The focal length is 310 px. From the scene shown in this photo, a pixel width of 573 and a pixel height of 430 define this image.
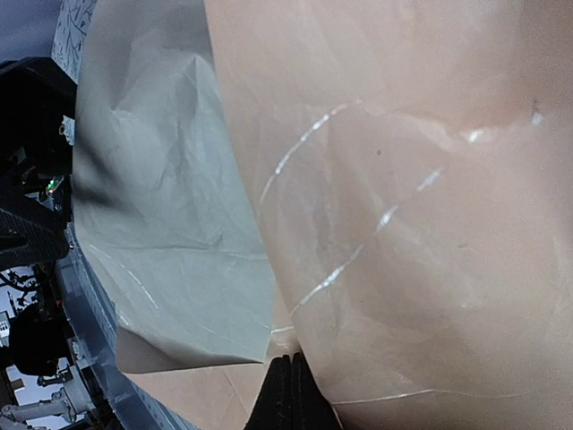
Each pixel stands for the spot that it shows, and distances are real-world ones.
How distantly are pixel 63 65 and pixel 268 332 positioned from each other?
36.4 centimetres

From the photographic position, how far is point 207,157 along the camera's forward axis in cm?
10.2

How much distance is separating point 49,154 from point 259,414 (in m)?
0.159

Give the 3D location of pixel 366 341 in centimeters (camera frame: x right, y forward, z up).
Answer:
(1.7, 6.2, -2.8)

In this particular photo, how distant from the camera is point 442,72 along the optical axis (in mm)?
45

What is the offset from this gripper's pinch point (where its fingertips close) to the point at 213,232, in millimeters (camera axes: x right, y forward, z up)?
(-29, 18, 45)

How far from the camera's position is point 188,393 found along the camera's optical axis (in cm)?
13.4

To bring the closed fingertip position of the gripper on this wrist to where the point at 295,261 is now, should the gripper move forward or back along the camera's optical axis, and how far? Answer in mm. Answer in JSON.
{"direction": "back", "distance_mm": 19}

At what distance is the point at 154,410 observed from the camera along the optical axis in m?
0.228

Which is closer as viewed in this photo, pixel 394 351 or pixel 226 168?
pixel 394 351

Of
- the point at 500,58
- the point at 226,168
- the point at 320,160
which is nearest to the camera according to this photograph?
the point at 500,58

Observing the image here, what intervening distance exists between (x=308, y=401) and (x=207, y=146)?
8.5cm

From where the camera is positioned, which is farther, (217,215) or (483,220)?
(217,215)

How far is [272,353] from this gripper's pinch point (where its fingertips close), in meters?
0.011

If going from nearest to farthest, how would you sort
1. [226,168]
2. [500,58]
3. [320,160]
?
[500,58] < [320,160] < [226,168]

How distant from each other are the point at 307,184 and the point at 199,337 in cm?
9.9

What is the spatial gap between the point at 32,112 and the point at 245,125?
0.413 feet

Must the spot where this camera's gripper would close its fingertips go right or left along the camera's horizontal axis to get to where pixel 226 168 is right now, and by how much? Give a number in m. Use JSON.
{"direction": "left", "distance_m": 0.022}

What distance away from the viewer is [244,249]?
0.104 m

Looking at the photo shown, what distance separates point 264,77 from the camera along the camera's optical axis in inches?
2.66

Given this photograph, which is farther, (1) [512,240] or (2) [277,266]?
(2) [277,266]

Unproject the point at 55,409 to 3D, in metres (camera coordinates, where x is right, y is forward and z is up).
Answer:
(-0.695, 0.591, -0.584)

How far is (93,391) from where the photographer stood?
1.884 feet

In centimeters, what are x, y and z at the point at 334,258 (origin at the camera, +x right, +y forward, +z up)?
(1.0, 6.5, -1.0)

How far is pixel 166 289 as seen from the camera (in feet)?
0.439

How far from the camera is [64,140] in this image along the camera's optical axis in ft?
0.447

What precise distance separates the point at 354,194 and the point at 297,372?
0.056 m
